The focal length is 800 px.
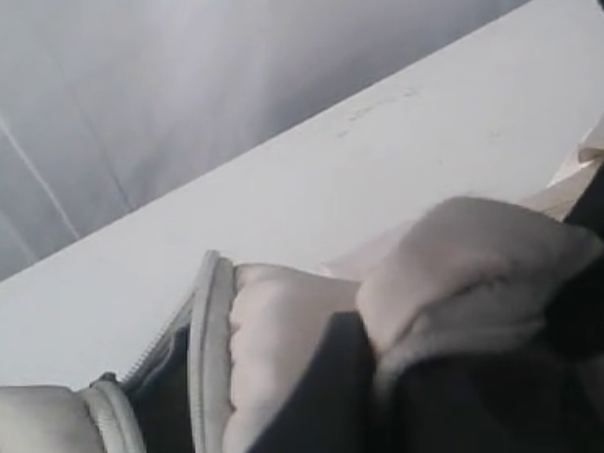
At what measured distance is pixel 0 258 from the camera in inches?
26.44

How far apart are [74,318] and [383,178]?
233 millimetres

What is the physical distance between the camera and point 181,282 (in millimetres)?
558

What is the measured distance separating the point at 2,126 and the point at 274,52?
8.84 inches

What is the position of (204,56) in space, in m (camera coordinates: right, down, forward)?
(-0.081, -0.141, 0.665)

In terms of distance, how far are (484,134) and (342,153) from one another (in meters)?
0.112

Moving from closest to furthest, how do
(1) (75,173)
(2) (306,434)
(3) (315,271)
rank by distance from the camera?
(2) (306,434) < (3) (315,271) < (1) (75,173)

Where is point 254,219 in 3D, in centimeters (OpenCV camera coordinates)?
(-3.4, -0.6, 58.9)

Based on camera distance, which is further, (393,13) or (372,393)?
(393,13)

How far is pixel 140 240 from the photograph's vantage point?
24.04 inches

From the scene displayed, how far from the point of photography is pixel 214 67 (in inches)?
26.60

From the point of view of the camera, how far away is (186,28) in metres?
0.646

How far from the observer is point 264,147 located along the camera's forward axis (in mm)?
664

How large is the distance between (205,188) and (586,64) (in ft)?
1.056

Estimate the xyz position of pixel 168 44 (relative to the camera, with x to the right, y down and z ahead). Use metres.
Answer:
(-0.107, -0.146, 0.645)

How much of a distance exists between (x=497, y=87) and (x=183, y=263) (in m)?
0.285

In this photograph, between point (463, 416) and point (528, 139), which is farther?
point (528, 139)

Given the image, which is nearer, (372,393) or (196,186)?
(372,393)

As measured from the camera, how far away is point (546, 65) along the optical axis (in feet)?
2.102

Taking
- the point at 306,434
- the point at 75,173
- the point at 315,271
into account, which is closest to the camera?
the point at 306,434

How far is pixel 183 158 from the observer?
0.707 metres

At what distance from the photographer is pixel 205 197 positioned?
24.82 inches

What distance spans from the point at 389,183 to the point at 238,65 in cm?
19.1
